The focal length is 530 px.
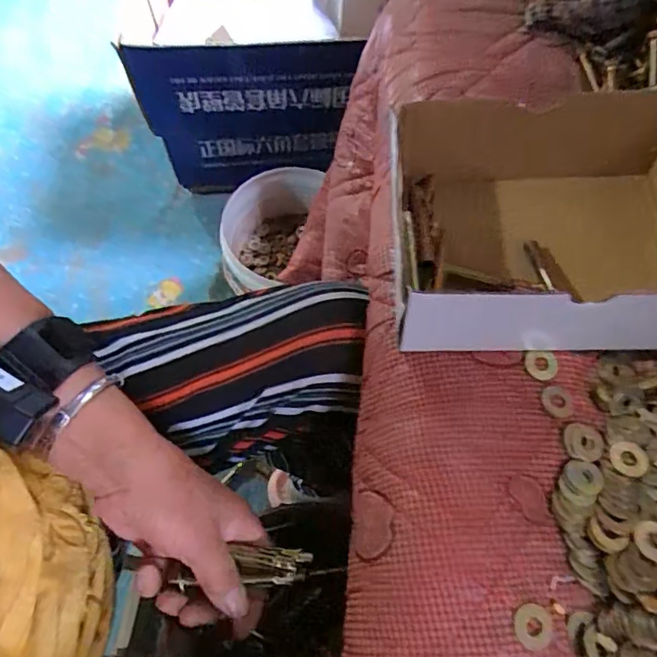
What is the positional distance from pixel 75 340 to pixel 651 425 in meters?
0.332

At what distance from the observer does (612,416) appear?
301 millimetres

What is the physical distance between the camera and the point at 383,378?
0.326 m

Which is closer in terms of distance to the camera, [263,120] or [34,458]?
[34,458]

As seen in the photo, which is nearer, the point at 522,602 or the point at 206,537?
the point at 522,602

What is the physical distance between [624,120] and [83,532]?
0.409m

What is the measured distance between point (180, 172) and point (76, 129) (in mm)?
310

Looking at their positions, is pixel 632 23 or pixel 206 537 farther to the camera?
pixel 632 23

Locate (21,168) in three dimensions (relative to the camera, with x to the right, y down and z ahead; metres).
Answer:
(-0.606, -0.316, 1.039)

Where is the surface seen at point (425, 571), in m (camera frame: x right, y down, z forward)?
(0.048, 0.121, 0.262)

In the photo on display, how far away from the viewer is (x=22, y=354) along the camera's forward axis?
0.290m

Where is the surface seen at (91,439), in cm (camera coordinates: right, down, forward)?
(-13.4, 6.3, 29.8)

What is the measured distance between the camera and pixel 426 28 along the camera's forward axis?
1.474 ft

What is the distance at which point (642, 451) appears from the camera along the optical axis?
290mm

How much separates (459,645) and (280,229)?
0.738m

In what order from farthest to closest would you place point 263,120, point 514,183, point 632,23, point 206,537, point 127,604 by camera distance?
point 263,120
point 127,604
point 632,23
point 514,183
point 206,537

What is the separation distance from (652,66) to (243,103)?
545mm

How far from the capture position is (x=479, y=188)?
1.174 feet

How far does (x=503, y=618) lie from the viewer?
252mm

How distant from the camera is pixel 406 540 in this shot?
0.273m

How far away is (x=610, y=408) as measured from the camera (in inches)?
11.86

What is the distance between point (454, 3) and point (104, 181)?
79.7 cm

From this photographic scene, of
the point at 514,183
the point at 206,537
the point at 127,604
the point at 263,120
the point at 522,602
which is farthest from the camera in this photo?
the point at 263,120
